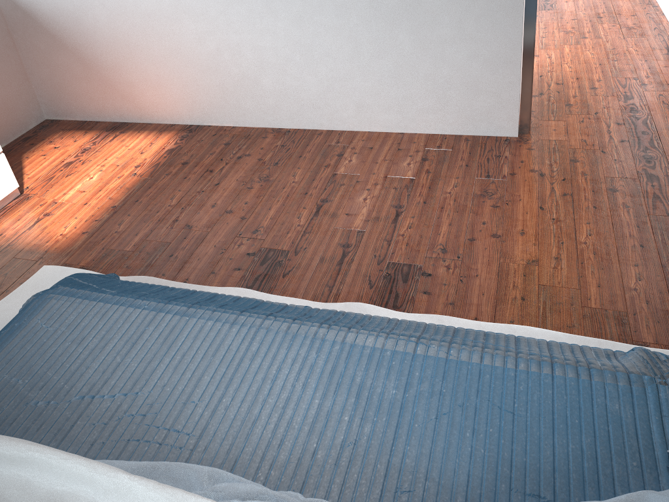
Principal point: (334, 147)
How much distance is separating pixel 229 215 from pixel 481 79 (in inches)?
53.3

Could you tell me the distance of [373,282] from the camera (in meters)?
2.07

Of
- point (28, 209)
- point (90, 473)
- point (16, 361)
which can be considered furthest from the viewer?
point (28, 209)

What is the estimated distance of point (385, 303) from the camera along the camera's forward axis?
197 centimetres

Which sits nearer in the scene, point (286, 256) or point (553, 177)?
point (286, 256)

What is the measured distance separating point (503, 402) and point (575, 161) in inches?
63.1

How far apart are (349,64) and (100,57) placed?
1536mm

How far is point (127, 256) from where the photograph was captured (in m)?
2.38

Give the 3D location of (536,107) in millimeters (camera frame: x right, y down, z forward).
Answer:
(1096, -217, 3100)

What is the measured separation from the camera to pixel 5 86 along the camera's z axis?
3.48 meters

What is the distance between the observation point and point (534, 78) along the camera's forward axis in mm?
3429

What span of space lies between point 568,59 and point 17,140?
3484 millimetres

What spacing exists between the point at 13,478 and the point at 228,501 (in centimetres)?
49

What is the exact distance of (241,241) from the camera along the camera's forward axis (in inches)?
93.5

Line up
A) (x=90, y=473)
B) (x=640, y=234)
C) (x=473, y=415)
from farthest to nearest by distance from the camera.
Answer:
(x=640, y=234) → (x=473, y=415) → (x=90, y=473)

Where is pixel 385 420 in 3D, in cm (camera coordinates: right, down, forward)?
(11, 60, 126)

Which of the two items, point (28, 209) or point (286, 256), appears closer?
point (286, 256)

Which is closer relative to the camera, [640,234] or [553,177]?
[640,234]

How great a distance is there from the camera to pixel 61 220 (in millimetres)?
2684

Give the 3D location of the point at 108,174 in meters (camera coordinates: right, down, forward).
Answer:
(-1.20, 0.14, 3.02)

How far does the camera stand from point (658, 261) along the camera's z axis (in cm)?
199

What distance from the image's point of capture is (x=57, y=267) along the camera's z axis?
235 centimetres

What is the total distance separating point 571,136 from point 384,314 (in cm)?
147
